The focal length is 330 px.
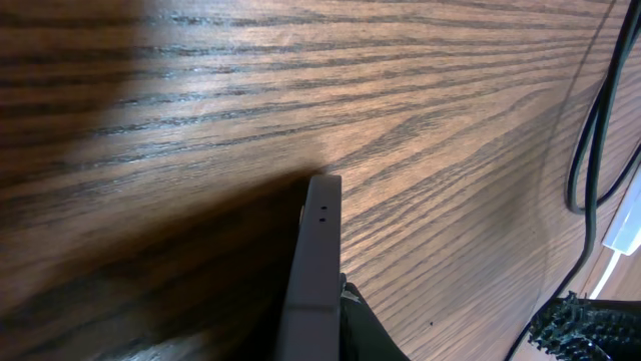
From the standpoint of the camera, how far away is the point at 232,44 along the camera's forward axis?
63 millimetres

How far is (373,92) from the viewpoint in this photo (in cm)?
8.8

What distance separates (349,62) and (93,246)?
0.068m

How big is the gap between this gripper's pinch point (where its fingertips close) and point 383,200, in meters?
0.037

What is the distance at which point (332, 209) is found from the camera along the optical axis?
71 mm

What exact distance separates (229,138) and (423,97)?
0.062 m

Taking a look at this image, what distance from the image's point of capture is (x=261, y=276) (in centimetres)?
8.9

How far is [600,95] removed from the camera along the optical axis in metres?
0.184

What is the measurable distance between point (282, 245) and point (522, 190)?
0.484 ft

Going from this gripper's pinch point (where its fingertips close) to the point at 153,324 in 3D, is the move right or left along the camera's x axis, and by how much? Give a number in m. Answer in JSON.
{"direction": "left", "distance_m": 0.038}

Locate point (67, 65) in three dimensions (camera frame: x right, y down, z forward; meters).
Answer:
(-0.039, -0.018, 0.050)

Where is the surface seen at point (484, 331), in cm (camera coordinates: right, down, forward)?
(12.0, 11.0, 23.7)

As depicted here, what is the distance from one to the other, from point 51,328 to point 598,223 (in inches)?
16.88

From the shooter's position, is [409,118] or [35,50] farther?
[409,118]

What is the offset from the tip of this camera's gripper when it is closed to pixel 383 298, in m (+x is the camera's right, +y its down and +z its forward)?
(0.026, 0.014, 0.037)

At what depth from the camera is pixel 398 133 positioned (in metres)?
0.100

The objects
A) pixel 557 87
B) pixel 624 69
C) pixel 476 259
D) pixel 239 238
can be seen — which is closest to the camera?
pixel 239 238

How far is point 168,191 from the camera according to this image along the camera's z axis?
0.067m

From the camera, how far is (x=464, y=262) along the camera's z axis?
16.7 centimetres

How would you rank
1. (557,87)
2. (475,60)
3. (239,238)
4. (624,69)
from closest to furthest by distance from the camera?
(239,238), (475,60), (557,87), (624,69)

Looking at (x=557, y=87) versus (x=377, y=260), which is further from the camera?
(x=557, y=87)

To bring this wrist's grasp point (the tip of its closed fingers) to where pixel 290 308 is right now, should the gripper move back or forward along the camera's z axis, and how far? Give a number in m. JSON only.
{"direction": "back", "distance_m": 0.041}

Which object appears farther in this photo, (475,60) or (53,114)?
(475,60)

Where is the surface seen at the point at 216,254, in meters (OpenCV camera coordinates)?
(-0.025, 0.018, 0.078)

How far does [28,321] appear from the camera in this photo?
6.0 centimetres

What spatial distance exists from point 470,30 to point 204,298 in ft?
0.360

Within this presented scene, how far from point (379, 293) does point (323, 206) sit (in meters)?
0.073
